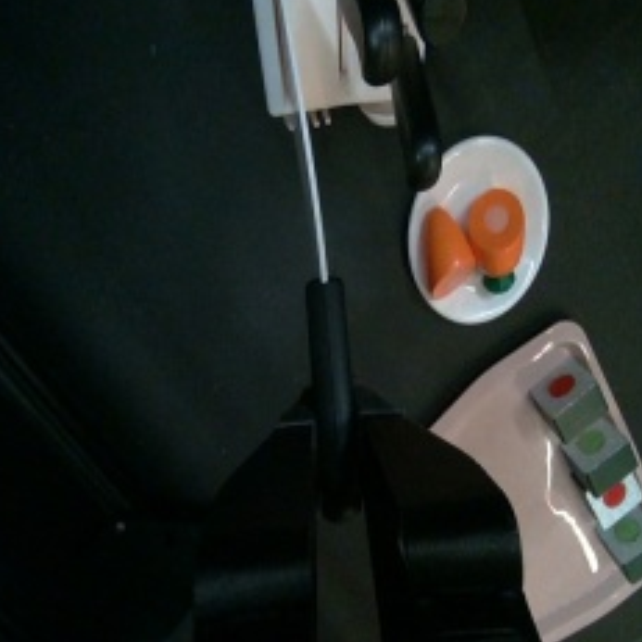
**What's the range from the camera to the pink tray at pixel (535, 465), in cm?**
34.9 centimetres, roughly.

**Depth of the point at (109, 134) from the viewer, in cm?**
29.6 centimetres from the camera.

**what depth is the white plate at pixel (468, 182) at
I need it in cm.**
Roughly 29.2 centimetres from the viewpoint.

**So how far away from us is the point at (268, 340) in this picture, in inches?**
I'd estimate 13.0 inches.

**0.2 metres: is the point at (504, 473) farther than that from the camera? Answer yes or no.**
yes

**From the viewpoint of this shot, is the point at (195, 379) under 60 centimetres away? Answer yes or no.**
yes

